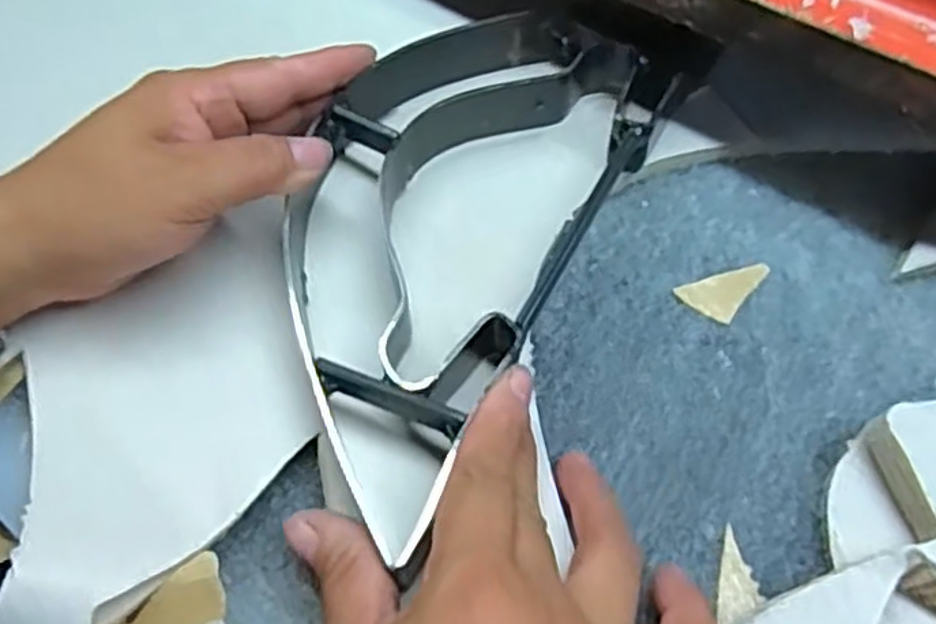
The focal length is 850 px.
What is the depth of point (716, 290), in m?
0.337
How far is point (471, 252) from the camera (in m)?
0.310
